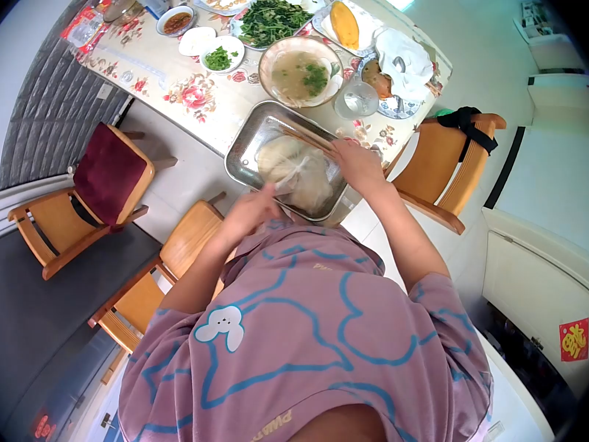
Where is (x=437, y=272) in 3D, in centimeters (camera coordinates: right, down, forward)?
(23.6, 8.1, 30.8)

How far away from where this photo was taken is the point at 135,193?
2.677ft

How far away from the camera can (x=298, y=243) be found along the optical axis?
1.140 feet

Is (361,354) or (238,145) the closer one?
(361,354)

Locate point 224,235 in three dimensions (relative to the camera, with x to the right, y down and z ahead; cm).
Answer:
(-11.0, 2.2, 34.4)

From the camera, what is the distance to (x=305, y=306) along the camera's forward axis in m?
0.23

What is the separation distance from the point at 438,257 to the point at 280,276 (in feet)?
0.86

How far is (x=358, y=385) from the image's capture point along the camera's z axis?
0.14m

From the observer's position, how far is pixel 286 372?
0.15m

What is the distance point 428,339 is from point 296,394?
148 millimetres

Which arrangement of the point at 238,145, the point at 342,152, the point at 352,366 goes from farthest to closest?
the point at 238,145 → the point at 342,152 → the point at 352,366

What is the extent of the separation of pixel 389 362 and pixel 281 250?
22.2 cm

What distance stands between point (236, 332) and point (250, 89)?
0.54m

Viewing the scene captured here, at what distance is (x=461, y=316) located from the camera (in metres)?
0.22

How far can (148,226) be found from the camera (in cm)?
121.3

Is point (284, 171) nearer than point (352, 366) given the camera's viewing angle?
No

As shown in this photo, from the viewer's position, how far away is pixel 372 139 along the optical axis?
55.0 centimetres

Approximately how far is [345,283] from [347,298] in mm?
22

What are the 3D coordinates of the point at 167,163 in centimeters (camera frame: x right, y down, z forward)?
(-76.4, -35.4, 118.2)

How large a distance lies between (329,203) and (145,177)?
76.7cm

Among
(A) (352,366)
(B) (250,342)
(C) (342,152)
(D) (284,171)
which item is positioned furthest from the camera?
(D) (284,171)

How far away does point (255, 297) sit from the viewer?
247 millimetres

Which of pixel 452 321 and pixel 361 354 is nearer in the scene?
pixel 361 354
